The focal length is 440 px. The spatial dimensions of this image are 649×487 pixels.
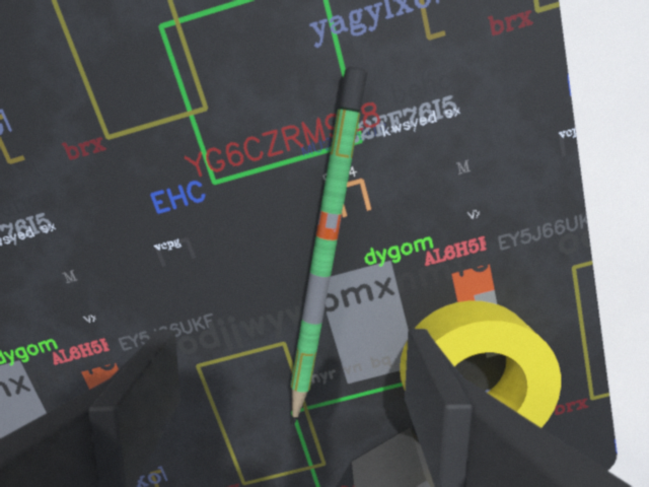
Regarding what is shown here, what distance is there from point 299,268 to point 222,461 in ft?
0.312

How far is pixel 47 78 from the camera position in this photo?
0.152m

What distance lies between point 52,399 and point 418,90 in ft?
0.627

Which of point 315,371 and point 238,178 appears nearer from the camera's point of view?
point 238,178

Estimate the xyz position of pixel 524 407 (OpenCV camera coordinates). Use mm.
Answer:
(76, 62, 166)

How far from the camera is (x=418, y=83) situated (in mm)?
155

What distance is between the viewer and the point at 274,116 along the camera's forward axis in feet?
0.514

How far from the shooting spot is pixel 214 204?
0.539ft

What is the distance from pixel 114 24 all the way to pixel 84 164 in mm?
49

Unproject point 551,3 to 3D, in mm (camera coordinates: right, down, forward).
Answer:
(77, -81, 149)

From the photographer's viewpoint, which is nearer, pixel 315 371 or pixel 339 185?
pixel 339 185

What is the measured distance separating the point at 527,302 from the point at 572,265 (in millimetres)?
22

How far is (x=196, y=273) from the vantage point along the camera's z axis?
171 mm

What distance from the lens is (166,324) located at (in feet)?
0.578

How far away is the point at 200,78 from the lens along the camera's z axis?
153 millimetres

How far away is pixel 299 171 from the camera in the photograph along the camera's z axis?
16.2cm

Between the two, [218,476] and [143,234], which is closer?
[143,234]
